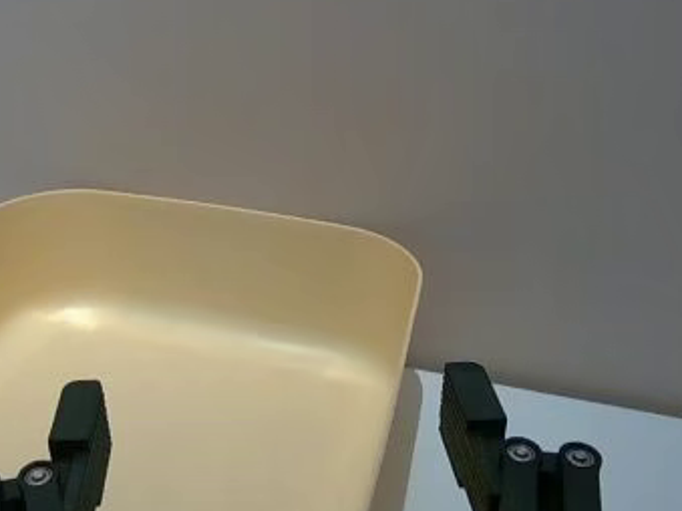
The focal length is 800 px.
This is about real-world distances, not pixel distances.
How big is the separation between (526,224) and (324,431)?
5.80 inches

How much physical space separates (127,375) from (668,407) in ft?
0.961

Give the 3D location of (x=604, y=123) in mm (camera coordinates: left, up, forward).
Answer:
(-122, 62, 383)

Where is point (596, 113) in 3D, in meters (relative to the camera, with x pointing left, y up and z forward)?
(-0.118, 0.067, 0.382)

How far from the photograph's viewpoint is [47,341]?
0.456 m

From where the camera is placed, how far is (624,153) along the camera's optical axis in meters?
0.387

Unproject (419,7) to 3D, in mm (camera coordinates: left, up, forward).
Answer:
(-36, 118, 377)

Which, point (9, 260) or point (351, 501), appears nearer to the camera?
point (351, 501)

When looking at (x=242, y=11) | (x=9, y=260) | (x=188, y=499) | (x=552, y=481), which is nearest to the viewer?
(x=552, y=481)

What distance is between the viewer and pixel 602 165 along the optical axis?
39.3cm

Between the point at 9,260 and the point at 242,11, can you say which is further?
the point at 9,260

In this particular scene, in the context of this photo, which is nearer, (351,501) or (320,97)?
(351,501)

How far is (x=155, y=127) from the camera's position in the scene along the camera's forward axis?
43.9 cm

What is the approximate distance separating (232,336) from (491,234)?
0.159 meters

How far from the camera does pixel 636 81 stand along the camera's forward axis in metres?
0.371

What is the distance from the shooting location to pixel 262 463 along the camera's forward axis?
0.388 m

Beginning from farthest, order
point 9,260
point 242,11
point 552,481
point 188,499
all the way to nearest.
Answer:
1. point 9,260
2. point 242,11
3. point 188,499
4. point 552,481

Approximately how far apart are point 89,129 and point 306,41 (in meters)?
0.145

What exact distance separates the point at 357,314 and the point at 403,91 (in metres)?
0.125

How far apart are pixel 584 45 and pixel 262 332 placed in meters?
0.230

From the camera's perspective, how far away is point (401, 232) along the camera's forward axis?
1.425ft

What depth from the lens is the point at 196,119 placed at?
43.1cm

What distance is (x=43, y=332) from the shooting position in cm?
46.2
